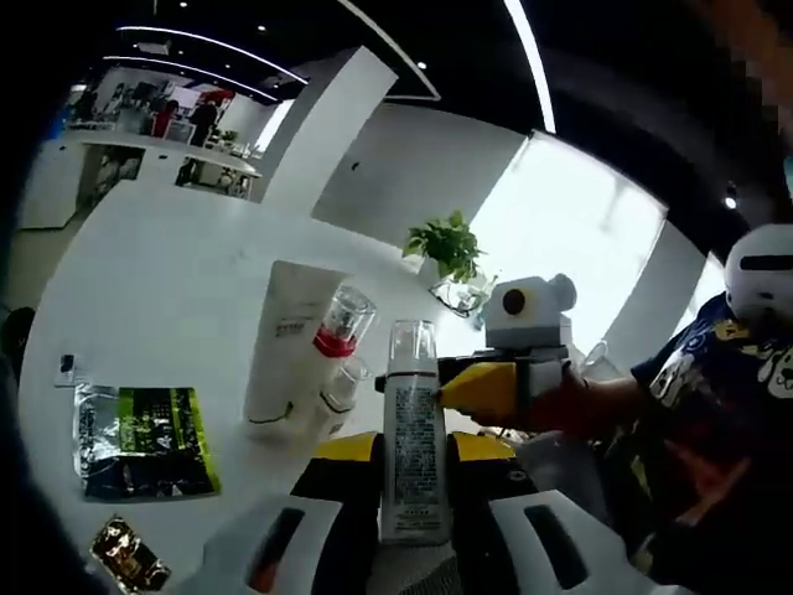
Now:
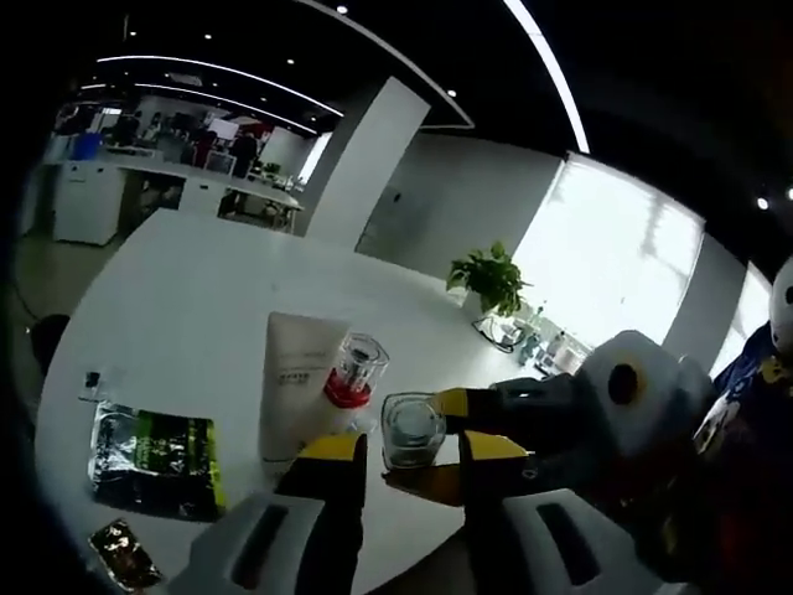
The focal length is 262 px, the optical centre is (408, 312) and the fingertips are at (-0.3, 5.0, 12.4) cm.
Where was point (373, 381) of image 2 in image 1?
[360, 330]
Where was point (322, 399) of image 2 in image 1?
[312, 350]
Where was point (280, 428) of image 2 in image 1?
[270, 386]
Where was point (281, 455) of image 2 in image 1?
[270, 415]
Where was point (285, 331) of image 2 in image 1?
[285, 280]
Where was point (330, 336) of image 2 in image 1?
[325, 286]
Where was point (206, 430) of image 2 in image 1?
[188, 400]
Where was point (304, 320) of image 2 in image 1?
[303, 269]
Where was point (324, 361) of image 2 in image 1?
[317, 311]
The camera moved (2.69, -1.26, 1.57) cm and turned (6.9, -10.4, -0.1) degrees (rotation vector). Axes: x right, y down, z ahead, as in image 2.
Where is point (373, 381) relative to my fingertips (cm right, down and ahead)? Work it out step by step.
Match in image 1: (360, 330)
Lens distortion: small
Corrected for the turn = (360, 330) rotated by (-6.9, 10.4, 0.1) degrees = (408, 362)
Disparity in x = 408 − 373 = 35 px
Pixels from centre = 408 − 408 = 0 px
Depth = (focal length × move right − pixels from centre × move ahead) ÷ disparity = (262 × 2.69 − 0 × 1.57) ÷ 35 = (704.78 − 0) ÷ 35 = 704.78 ÷ 35 = 20.1 cm
Right of the camera ≈ -2.8 cm
Down from the camera ≈ 5.4 cm
From the fingertips = (right, down, depth) − fingertips = (-2.8, 5.4, 20.1) − (-0.3, 5.0, 12.4) = (-2.5, 0.4, 7.7) cm
Would closing now pinch that exact spot? no
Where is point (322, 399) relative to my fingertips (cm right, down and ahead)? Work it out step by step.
Match in image 1: (312, 350)
Lens distortion: small
Corrected for the turn = (312, 350) rotated by (-6.9, 10.4, 0.1) degrees = (361, 380)
Disparity in x = 361 − 322 = 39 px
Pixels from centre = 361 − 408 = -47 px
Depth = (focal length × move right − pixels from centre × move ahead) ÷ disparity = (262 × 2.69 − (-47) × 1.57) ÷ 39 = (704.78 − (-73.79)) ÷ 39 = 778.57 ÷ 39 = 20.0 cm
Right of the camera ≈ -7.1 cm
Down from the camera ≈ 7.2 cm
From the fingertips = (right, down, depth) − fingertips = (-7.1, 7.2, 20.0) − (-0.3, 5.0, 12.4) = (-6.8, 2.2, 7.6) cm
Would closing now pinch that exact spot? no
